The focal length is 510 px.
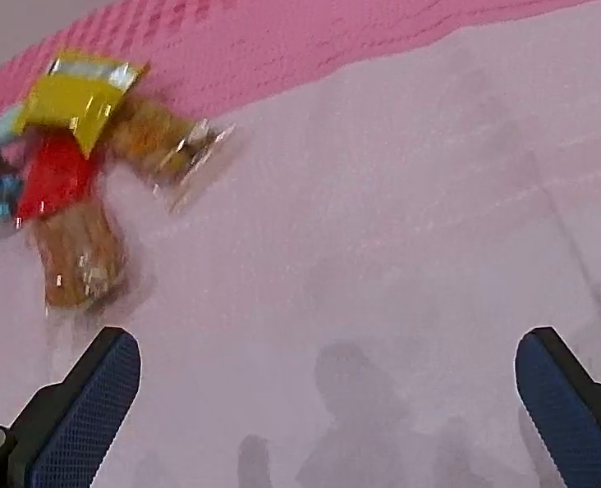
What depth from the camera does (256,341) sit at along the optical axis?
19.3 centimetres

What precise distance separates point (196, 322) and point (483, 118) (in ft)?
0.506

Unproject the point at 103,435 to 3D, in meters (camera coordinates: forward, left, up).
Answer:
(0.093, 0.040, -0.040)

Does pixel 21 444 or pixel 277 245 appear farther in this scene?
pixel 277 245

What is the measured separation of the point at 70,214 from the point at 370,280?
0.557 feet

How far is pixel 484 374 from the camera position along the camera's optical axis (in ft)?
0.504

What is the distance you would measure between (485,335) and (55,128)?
0.284 metres

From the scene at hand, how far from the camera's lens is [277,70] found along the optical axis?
0.952ft

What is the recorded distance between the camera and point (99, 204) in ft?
0.861

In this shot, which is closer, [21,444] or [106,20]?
[21,444]

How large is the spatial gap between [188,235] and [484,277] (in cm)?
13.8

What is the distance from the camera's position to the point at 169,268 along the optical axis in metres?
0.231

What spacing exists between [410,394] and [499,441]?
0.034 m

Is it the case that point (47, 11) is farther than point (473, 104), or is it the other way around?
point (47, 11)

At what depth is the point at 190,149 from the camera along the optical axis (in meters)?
0.259

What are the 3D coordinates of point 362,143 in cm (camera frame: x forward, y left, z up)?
(23.1, -2.9, 4.7)

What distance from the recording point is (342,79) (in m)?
0.264

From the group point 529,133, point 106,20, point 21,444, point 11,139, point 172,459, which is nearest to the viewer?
point 21,444

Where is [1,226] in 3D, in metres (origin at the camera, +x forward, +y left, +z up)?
(0.315, 0.213, 0.007)

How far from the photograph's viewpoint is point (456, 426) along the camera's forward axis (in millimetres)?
148

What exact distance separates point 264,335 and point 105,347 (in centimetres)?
9.8

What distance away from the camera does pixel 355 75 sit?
0.853 feet

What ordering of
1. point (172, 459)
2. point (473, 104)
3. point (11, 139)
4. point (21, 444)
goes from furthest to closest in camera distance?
point (11, 139) > point (473, 104) > point (172, 459) > point (21, 444)
